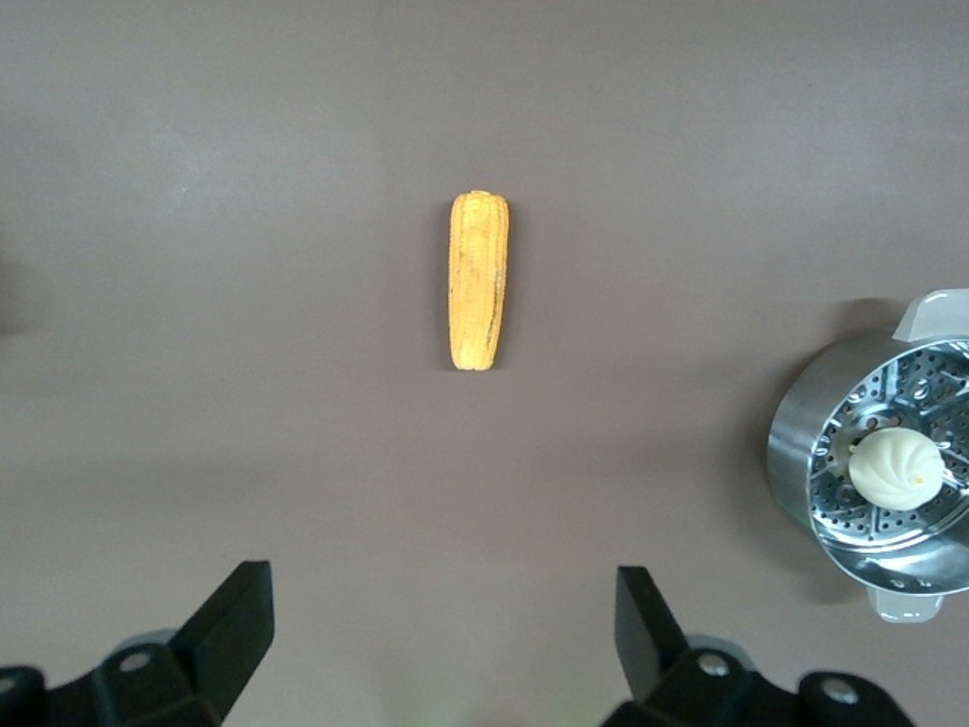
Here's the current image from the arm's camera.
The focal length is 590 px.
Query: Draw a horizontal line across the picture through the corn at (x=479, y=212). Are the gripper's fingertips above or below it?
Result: below
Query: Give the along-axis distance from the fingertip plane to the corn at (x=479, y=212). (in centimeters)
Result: 34.4 centimeters
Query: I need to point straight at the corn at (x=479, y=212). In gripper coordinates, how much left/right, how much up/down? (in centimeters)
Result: 0.6 centimeters to the right; 14.9 centimeters up
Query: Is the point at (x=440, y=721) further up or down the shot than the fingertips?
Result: down
